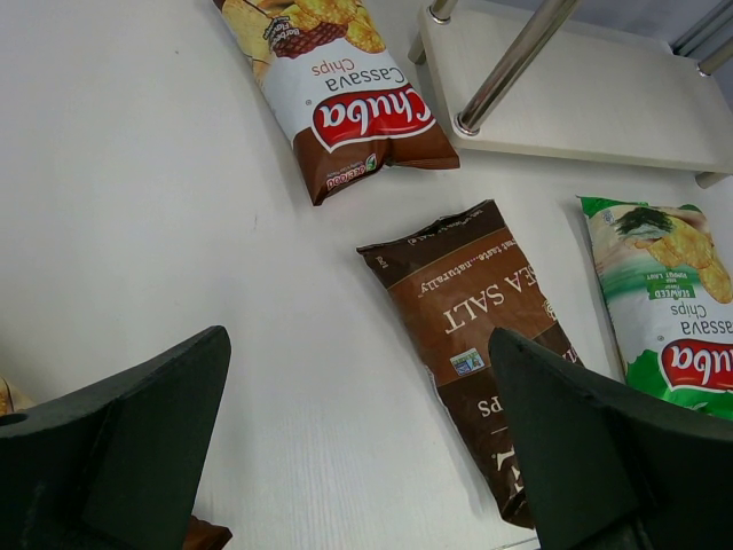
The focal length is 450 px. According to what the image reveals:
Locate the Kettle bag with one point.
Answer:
[481, 332]

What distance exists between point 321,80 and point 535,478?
39.6 centimetres

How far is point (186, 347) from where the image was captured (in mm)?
119

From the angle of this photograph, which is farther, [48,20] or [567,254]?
[567,254]

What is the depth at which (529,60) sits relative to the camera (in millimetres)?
381

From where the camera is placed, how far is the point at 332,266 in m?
0.43

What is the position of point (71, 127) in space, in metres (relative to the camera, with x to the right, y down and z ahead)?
(-0.268, -0.137, 0.398)

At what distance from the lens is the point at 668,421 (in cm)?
7.2

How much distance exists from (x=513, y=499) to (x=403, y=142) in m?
0.34

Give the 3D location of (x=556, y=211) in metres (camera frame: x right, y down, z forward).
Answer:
(0.235, -0.085, 0.557)

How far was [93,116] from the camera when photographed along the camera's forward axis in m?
0.41

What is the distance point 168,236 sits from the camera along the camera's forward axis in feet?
1.28

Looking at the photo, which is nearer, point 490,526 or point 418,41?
point 490,526

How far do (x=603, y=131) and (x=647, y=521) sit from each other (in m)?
0.58

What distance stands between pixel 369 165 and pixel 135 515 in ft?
1.24

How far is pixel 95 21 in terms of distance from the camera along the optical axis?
1.461 ft

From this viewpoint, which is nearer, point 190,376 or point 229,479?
point 190,376

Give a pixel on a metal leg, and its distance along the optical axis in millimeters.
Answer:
(510, 63), 389 millimeters

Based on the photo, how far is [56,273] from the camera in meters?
0.35
